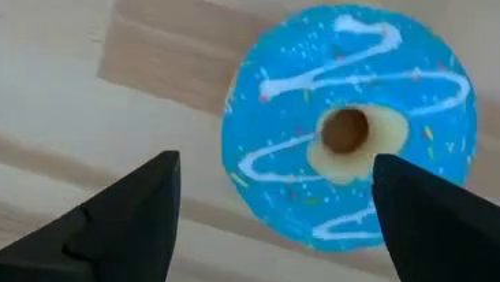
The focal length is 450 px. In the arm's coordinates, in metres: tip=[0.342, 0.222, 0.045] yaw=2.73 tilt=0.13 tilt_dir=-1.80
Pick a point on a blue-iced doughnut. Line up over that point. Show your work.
Blue-iced doughnut: at (349, 126)
Going straight down, the gripper lands at: (274, 134)
Gap right in the picture ≈ 0.026 m
Gap up in the picture ≈ -0.003 m
Picture right, in the arm's axes = (cos(yaw), sin(yaw)) = (cos(2.73), sin(2.73)) = (-0.916, 0.400)
Picture up, in the arm's axes = (-sin(yaw), cos(yaw)) = (-0.400, -0.916)
Move = gap right * picture right + gap up * picture up = 0.026 * (-0.916, 0.400) + (-0.003) * (-0.400, -0.916) = (-0.023, 0.013) m
Goal = tip + move = (0.342, 0.222) + (-0.023, 0.013) = (0.319, 0.235) m
Distance to move = sqrt((-0.023)^2 + 0.013^2) = 0.026 m
Lined up to begin with (within 0.02 m)? 0.026 >= 0.02, so no
